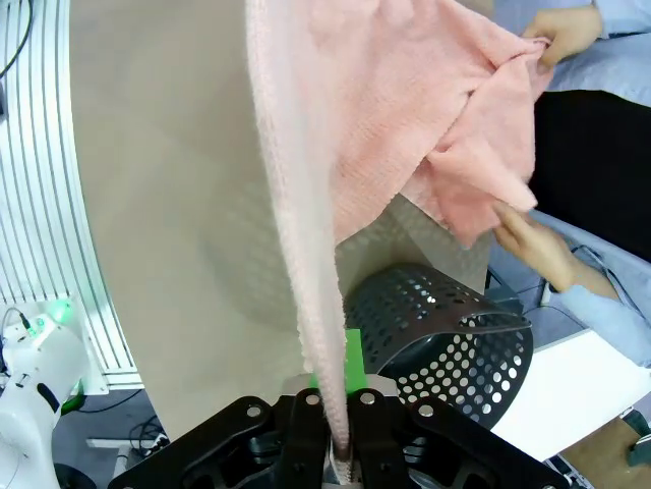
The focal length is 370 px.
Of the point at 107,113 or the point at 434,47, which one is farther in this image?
the point at 434,47

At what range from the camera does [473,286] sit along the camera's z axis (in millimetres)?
592

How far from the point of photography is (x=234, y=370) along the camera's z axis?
0.549 meters

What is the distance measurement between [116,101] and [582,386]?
1.260m

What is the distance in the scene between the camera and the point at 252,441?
0.088m

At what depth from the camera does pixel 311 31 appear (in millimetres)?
388

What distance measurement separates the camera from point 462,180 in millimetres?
452

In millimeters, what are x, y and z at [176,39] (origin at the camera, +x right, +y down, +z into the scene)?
(-183, -257, 370)

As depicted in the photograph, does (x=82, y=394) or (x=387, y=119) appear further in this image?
(x=82, y=394)

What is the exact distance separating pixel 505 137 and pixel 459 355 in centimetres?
34.5

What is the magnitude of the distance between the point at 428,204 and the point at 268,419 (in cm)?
46.1

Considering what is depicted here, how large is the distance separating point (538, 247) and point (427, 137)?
0.655 ft

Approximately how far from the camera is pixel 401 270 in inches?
20.02

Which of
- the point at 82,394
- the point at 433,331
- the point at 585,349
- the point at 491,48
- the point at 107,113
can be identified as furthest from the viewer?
the point at 585,349

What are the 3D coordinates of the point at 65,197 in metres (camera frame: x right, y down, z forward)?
(-0.460, -0.095, 0.528)

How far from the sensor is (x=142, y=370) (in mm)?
516

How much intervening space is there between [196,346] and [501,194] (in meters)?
0.477

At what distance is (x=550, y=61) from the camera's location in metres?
0.399

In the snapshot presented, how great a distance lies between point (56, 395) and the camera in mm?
483

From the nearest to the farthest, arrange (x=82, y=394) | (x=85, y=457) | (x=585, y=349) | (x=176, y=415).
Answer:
(x=176, y=415), (x=82, y=394), (x=585, y=349), (x=85, y=457)

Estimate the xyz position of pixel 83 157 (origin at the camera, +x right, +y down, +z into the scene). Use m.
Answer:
(-0.314, -0.121, 0.392)

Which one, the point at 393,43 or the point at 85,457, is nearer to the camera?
the point at 393,43

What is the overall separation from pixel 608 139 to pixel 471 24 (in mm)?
241
